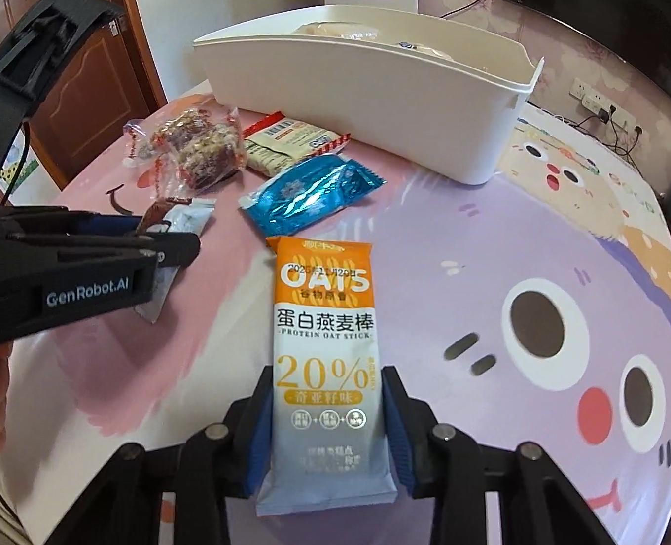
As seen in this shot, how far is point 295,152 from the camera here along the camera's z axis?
194 millimetres

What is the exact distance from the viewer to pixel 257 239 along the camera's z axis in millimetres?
170

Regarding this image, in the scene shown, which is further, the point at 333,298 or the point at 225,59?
the point at 225,59

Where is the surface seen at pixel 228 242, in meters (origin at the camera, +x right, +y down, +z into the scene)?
(-0.063, -0.018, 0.170)

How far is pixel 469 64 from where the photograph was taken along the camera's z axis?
0.287m

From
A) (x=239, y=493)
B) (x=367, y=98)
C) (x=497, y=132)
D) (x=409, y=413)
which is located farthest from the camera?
(x=367, y=98)

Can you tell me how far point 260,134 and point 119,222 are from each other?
12.4cm

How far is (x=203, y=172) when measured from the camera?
0.609 ft

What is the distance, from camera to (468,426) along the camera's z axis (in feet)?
0.363

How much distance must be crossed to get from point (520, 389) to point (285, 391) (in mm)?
110

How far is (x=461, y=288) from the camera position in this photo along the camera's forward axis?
0.150 metres

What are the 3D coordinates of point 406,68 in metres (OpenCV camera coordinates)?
(0.042, -0.121, 0.145)

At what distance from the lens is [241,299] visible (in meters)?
0.149

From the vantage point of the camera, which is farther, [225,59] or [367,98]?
[225,59]

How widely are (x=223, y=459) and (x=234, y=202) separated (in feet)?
0.532

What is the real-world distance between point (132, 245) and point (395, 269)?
0.128 m

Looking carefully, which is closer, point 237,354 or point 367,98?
point 237,354

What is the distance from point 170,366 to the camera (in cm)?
12.9

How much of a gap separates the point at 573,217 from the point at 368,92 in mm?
181

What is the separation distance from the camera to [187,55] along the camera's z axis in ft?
4.983

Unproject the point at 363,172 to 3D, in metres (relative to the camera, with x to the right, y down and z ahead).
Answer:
(0.016, -0.059, 0.170)

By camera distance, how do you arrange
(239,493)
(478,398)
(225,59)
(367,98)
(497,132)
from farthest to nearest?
(225,59)
(367,98)
(497,132)
(478,398)
(239,493)

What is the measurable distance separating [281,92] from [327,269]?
7.09 inches
